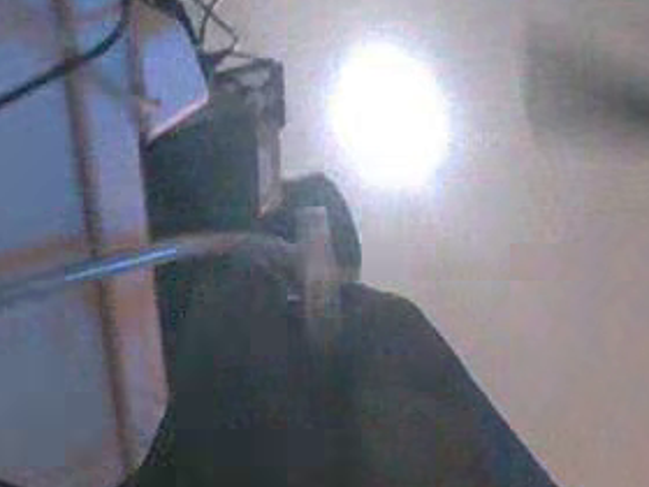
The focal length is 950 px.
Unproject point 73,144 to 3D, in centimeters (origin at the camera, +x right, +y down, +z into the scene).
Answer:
(-17.6, -6.8, 63.4)

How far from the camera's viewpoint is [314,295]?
0.277ft

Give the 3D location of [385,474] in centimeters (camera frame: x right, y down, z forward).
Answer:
(0.4, 1.6, 6.7)

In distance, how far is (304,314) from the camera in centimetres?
8.2

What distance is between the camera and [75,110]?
2.025 ft

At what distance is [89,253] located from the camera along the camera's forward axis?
0.680 m

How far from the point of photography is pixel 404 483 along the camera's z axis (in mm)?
67

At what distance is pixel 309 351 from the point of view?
78 millimetres

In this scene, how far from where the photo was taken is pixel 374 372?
0.245ft

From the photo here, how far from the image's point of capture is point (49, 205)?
0.643 metres

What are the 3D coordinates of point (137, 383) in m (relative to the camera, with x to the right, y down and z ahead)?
(-0.152, 0.114, 0.740)

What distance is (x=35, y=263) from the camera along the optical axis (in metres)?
0.657
